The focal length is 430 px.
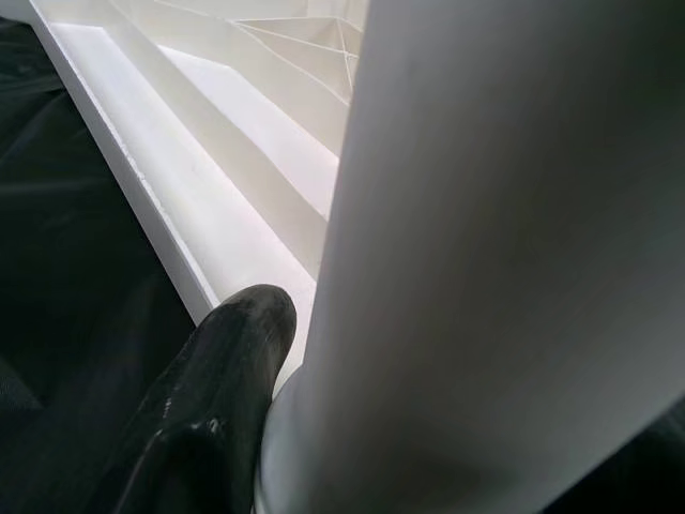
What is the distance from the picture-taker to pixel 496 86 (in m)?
0.065

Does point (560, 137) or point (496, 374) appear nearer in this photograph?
point (560, 137)

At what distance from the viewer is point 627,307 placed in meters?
0.094

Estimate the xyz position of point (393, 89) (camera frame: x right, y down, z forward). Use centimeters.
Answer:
(1.1, -3.6, 9.5)

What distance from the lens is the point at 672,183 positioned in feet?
0.244

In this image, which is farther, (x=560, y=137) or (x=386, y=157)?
(x=386, y=157)

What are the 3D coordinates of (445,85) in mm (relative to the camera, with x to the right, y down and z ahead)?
(18, -29, 75)

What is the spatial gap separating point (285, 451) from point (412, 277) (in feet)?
0.121

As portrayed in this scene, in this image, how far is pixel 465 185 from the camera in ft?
0.219

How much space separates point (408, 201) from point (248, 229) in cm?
12.8

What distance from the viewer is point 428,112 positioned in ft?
0.256

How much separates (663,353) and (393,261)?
0.075m

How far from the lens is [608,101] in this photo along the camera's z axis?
56 millimetres

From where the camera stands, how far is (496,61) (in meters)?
0.066

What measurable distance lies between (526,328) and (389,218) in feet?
0.115

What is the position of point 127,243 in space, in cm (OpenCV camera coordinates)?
(-9.1, -0.3, 18.2)

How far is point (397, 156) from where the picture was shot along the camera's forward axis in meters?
0.088

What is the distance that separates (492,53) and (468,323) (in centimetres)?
4.7

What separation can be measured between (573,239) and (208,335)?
60mm

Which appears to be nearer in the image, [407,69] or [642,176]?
[642,176]

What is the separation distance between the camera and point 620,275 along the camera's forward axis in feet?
0.256
